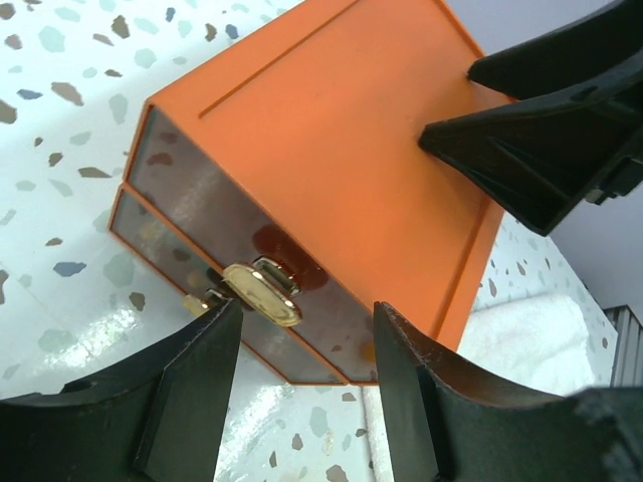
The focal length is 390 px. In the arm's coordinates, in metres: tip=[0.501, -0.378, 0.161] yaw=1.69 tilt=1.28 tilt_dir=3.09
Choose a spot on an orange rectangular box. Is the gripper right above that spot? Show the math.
Orange rectangular box: at (277, 171)
Where the gripper would land: (272, 322)
Gap right in the image: about -0.017 m
Gap up in the image: about 0.052 m
Image right, in the arm's axes = (cos(yaw), sin(yaw)) = (cos(1.69), sin(1.69)) = (-0.119, 0.993)
Image up, in the arm's axes = (-sin(yaw), cos(yaw)) = (-0.993, -0.119)
Move = gap right * image right + gap up * image up = -0.017 * (-0.119, 0.993) + 0.052 * (-0.993, -0.119) = (-0.050, -0.023) m
Goal = tip + move = (0.501, -0.378) + (-0.050, -0.023) = (0.451, -0.401) m
Distance to move = sqrt((-0.050)^2 + (-0.023)^2) = 0.055 m
Lined up (within 0.02 m)? 0.055 >= 0.02, so no
